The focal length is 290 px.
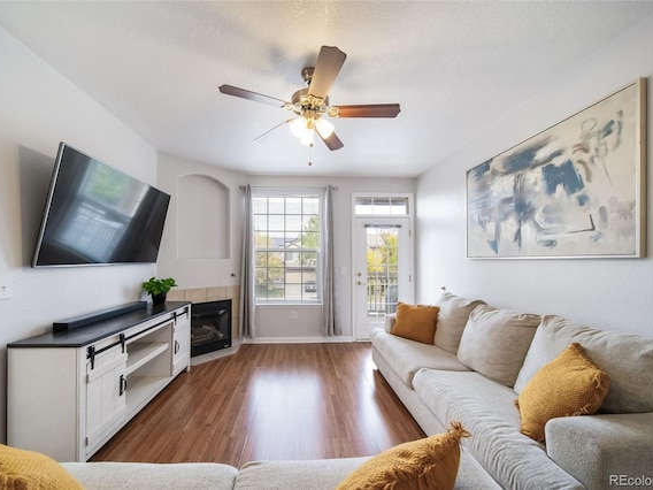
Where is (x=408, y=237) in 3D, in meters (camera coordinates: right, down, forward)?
(1.33, -0.12, 4.77)

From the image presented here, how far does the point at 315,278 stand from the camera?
15.5 feet

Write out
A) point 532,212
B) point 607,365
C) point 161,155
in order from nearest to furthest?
point 607,365 → point 532,212 → point 161,155

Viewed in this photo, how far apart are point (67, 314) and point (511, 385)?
3264 millimetres

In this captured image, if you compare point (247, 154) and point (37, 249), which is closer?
point (37, 249)

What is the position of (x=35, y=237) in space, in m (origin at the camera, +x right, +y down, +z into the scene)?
(-1.97, -0.05, 1.87)

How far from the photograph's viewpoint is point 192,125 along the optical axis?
2820 millimetres

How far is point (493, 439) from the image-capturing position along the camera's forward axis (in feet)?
4.67

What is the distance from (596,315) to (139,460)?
3078 millimetres

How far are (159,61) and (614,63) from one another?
2.83 m

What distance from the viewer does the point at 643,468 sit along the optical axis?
43.9 inches

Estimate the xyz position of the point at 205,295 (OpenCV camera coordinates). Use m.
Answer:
(-1.70, 0.70, 3.95)

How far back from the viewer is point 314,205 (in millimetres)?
4722

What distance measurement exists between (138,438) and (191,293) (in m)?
1.97

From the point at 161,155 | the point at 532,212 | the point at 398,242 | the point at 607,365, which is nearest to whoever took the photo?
the point at 607,365

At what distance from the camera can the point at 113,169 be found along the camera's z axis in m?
2.30

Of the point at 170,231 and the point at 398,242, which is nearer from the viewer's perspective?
the point at 170,231

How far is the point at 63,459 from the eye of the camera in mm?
1663

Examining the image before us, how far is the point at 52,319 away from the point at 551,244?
3.64 m

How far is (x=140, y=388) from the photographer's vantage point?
2625 mm

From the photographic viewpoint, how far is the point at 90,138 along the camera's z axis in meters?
2.38

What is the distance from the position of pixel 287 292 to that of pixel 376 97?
3.18 metres
